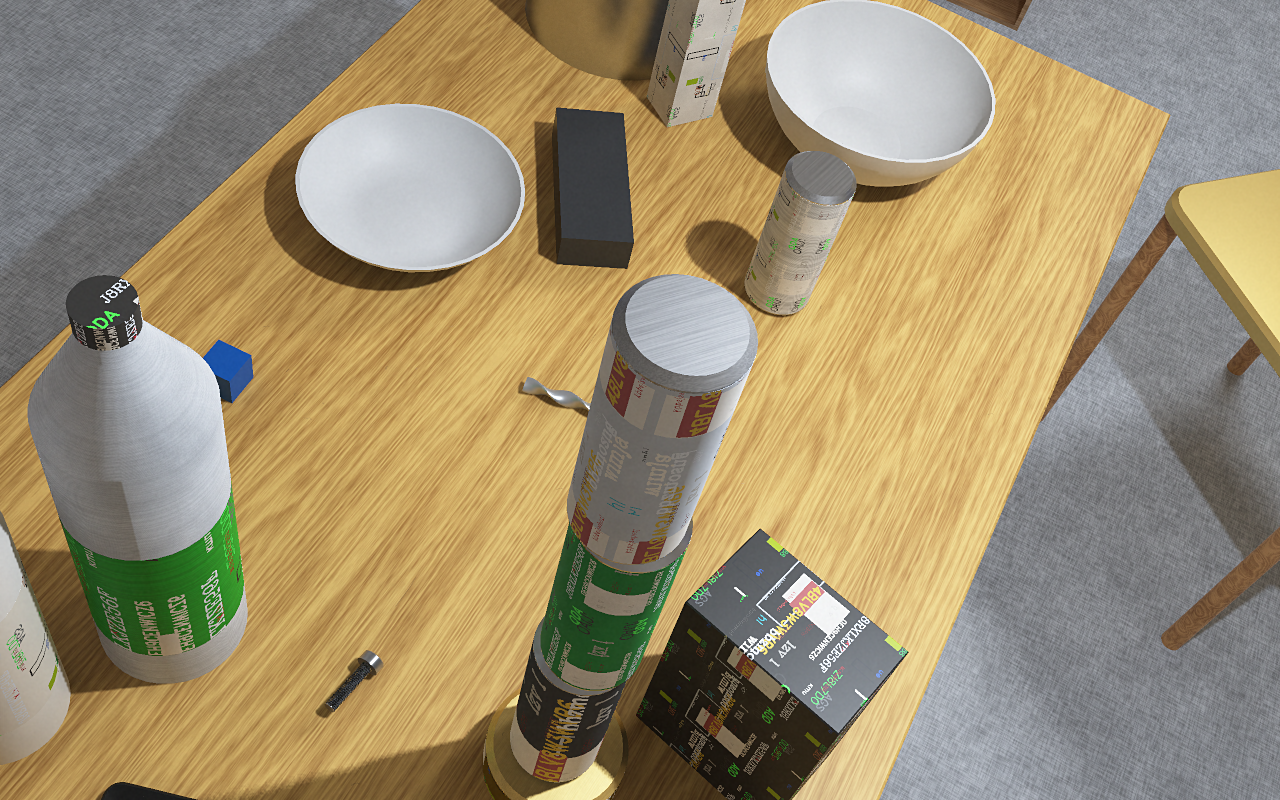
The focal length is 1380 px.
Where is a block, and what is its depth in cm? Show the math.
Location: (591, 189)
Edge pixels: (554, 189), (629, 186)
Apparent size = √((629 − 554)² + (189 − 186)²) = 75 px
True size ≈ 6.0 cm
Distance = focal length × true size ÷ apparent size = 1380 × 6.0 ÷ 75 = 110.4 cm
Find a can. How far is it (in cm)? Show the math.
Location: (799, 231)
Edge pixels: (766, 219), (831, 246)
Apparent size = √((831 − 766)² + (246 − 219)²) = 70 px
True size ≈ 5.2 cm
Distance = focal length × true size ÷ apparent size = 1380 × 5.2 ÷ 70 = 102.5 cm
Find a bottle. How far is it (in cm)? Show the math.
Location: (142, 486)
Edge pixels: (56, 506), (226, 450)
Apparent size = √((226 − 56)² + (506 − 450)²) = 179 px
True size ≈ 8.5 cm
Distance = focal length × true size ÷ apparent size = 1380 × 8.5 ÷ 179 = 65.5 cm
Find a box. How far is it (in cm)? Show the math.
Location: (765, 674)
Edge pixels: (681, 611), (838, 742)
Apparent size = √((838 − 681)² + (742 − 611)²) = 204 px
True size ≈ 10.7 cm
Distance = focal length × true size ÷ apparent size = 1380 × 10.7 ÷ 204 = 72.4 cm
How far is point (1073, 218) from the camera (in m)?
1.20
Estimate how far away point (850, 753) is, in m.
0.88
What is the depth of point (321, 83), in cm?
218.6
